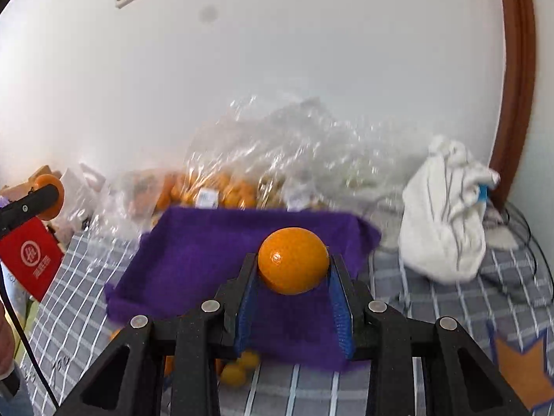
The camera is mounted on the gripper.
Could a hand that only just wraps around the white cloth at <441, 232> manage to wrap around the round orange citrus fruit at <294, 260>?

yes

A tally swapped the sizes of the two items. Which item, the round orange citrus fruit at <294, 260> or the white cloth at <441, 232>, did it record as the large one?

the round orange citrus fruit

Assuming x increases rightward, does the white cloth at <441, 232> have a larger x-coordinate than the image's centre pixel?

yes

